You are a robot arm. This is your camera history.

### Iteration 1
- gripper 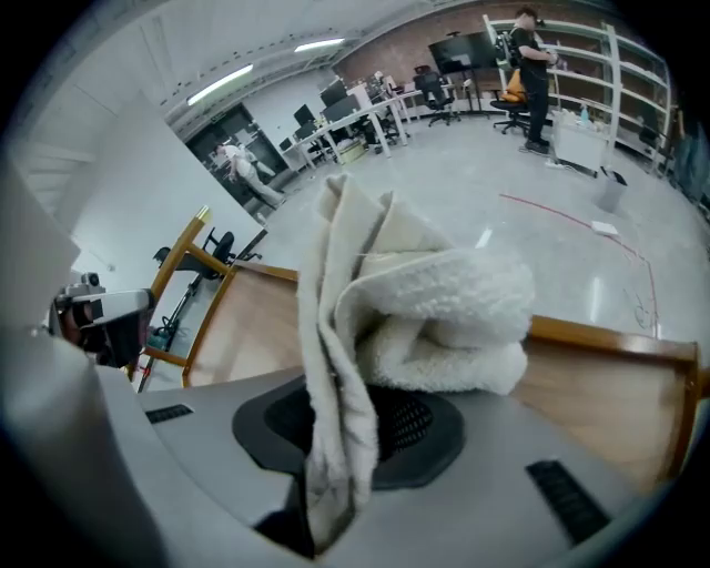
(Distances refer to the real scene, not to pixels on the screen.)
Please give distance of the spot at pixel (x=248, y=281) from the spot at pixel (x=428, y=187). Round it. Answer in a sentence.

It comes to 1.6 meters.


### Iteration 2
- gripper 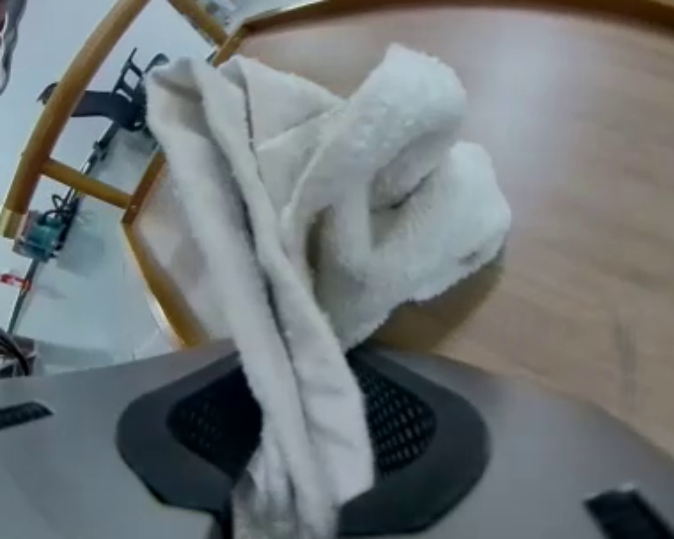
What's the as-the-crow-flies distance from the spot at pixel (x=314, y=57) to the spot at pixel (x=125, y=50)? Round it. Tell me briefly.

2.6 meters

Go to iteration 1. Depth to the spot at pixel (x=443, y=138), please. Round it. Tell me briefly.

Depth: 1.9 meters.

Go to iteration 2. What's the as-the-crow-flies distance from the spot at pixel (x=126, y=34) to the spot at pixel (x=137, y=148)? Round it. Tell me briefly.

About 1.0 meters, straight-line.

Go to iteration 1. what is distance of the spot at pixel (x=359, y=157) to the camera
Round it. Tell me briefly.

Close to 2.7 meters.

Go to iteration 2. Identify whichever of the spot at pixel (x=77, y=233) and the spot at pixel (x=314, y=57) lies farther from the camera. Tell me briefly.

The spot at pixel (x=77, y=233).

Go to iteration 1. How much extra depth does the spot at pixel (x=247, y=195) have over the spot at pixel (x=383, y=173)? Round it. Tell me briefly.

By about 1.9 meters.

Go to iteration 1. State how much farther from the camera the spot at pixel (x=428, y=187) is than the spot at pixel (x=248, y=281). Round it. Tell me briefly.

Roughly 1.0 meters.

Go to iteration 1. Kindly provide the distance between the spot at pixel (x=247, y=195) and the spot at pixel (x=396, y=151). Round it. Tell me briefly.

Approximately 3.9 meters.

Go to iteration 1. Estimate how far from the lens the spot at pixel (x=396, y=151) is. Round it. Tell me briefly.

2.1 meters or so.

